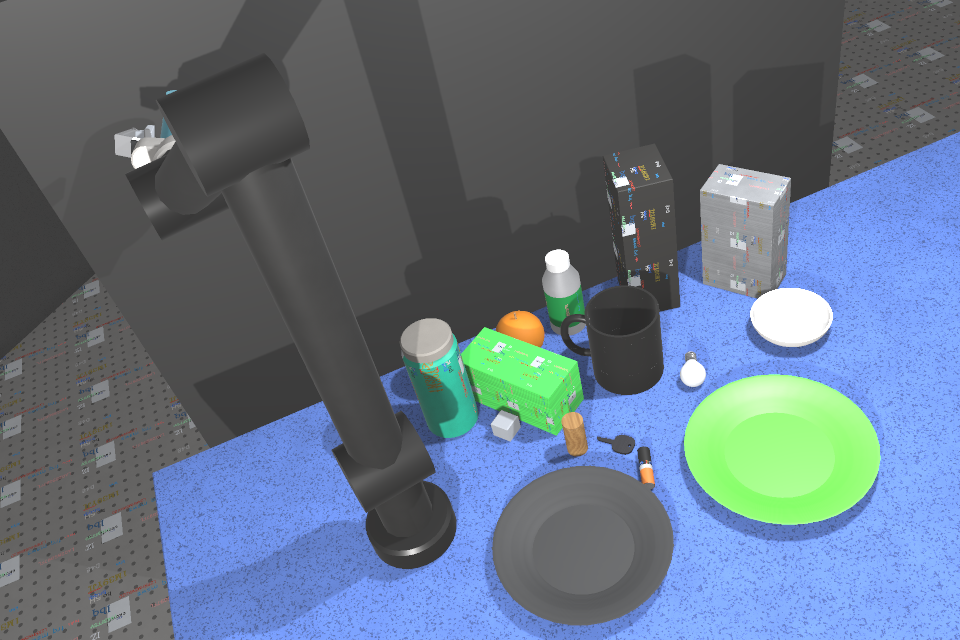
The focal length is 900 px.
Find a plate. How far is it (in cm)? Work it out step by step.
Position in the image: (782, 449)
Edge pixels: (684, 438), (879, 460)
Apparent span = sqrt((879 - 684)^2 + (460 - 438)^2) = 196 px
Actual span: about 20.2 cm
Distance = focal length * actual span / apparent span = 900 * 20.2 / 196 = 92.8 cm
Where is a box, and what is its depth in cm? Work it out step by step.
Position in the image: (522, 379)
Edge pixels: (507, 411), (535, 346)
Apparent span = sqrt((535 - 507)^2 + (411 - 346)^2) = 71 px
Actual span: about 8.7 cm
Distance = focal length * actual span / apparent span = 900 * 8.7 / 71 = 110.3 cm
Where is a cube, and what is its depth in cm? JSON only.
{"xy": [505, 425], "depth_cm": 107.3}
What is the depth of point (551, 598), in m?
0.918
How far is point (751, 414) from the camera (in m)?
1.038
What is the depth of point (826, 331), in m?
1.079
